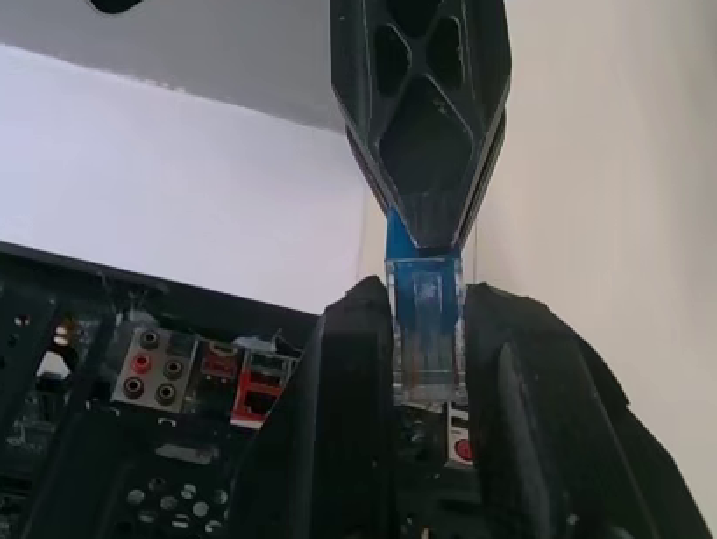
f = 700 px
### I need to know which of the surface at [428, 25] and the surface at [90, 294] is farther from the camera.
surface at [90, 294]

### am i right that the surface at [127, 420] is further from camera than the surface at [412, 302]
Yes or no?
yes

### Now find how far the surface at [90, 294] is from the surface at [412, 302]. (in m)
0.205

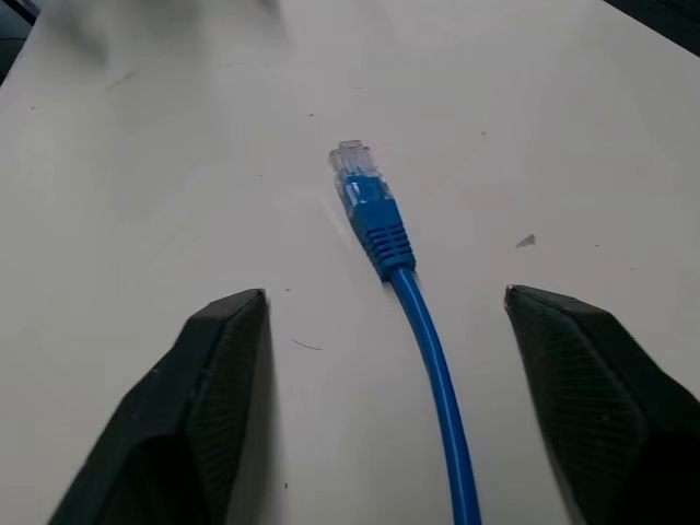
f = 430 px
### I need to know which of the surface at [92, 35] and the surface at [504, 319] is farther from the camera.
surface at [92, 35]

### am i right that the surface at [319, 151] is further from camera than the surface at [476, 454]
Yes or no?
yes

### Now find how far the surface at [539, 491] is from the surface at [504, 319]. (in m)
0.036

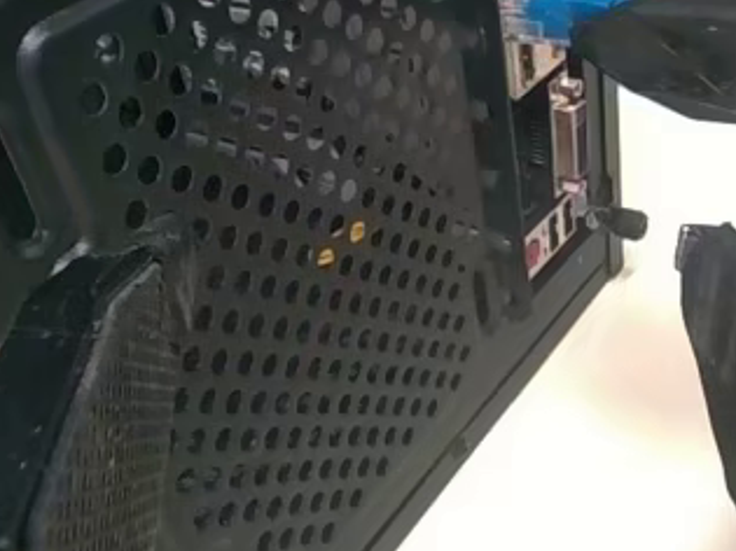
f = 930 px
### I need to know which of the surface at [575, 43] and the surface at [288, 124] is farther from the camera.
surface at [575, 43]

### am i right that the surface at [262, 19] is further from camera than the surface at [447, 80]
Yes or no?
no

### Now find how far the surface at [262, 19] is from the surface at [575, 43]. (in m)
0.074

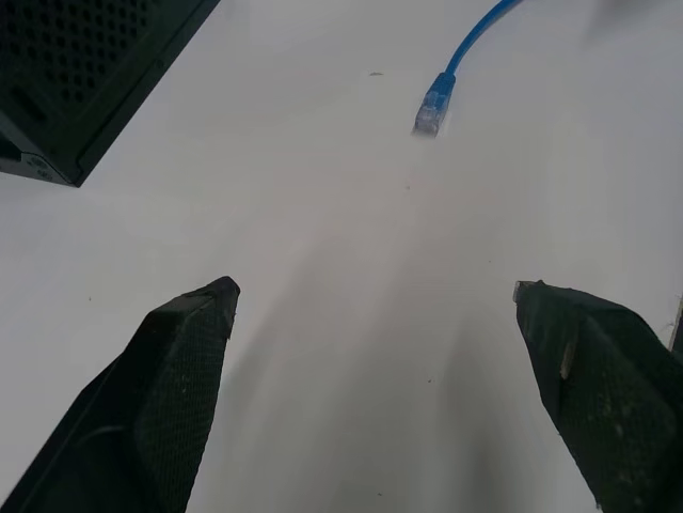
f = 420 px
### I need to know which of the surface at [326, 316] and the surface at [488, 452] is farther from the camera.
surface at [326, 316]

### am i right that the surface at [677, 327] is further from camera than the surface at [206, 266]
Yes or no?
no

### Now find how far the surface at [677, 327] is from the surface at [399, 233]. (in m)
0.105

